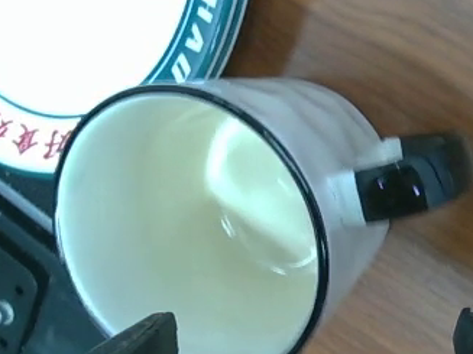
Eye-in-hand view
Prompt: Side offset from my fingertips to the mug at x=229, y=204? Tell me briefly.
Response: Should be 1.4 inches to the left.

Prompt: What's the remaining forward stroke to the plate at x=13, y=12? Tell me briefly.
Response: That'd be 6.1 inches.

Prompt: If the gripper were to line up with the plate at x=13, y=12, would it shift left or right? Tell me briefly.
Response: The answer is left.

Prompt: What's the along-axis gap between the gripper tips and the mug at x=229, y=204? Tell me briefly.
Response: About 3.2 inches along the axis.

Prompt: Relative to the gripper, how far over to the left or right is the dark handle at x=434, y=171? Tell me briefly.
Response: Estimate: 1.2 inches to the right.

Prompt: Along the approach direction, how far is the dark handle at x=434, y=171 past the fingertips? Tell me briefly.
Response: About 0.9 inches along the axis.

